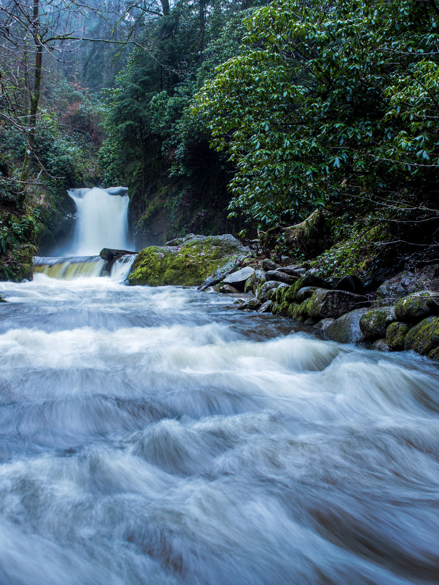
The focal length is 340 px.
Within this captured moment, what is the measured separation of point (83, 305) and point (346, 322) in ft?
18.8

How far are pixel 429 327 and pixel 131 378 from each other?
3373 mm

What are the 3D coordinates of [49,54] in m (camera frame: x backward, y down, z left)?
(-2.80, -1.98, 1.41)

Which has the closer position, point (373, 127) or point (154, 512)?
point (154, 512)

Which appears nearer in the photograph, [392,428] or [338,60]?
[392,428]

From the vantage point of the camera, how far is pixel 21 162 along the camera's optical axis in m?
18.1

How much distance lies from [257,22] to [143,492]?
6252 millimetres

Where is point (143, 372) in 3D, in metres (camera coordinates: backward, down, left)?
(-3.76, 0.88, 0.84)

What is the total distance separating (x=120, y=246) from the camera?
20630 millimetres

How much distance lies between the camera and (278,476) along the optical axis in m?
2.08

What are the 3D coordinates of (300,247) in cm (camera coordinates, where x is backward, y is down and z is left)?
(-867, -116, -206)

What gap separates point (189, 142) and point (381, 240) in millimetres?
12539

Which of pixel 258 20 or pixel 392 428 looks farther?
pixel 258 20

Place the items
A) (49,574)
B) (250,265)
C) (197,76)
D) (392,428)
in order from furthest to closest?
(197,76)
(250,265)
(392,428)
(49,574)

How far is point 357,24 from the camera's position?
4772 mm

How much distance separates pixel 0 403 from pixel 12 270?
29.7ft

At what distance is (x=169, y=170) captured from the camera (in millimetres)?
17687

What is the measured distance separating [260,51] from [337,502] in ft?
19.3

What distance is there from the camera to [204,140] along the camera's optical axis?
52.9 ft

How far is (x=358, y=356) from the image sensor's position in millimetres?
4256

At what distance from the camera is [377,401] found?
3.32 m

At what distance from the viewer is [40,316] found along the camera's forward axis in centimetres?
623

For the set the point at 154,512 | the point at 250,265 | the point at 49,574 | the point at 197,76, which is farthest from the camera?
the point at 197,76
